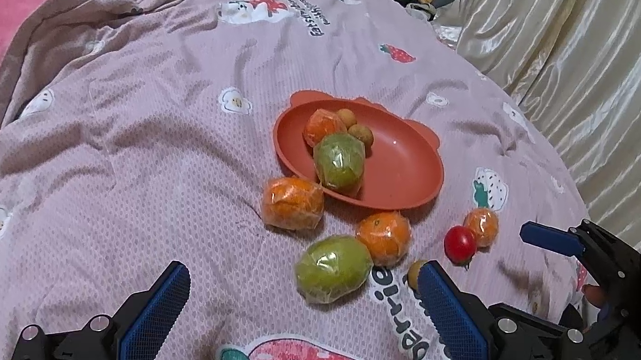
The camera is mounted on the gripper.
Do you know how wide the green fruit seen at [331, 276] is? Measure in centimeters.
5.1 cm
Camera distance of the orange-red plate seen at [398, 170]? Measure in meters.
0.263 m
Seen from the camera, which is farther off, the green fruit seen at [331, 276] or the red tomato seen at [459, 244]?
the red tomato
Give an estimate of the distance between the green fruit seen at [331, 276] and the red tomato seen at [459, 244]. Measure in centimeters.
12.7 cm
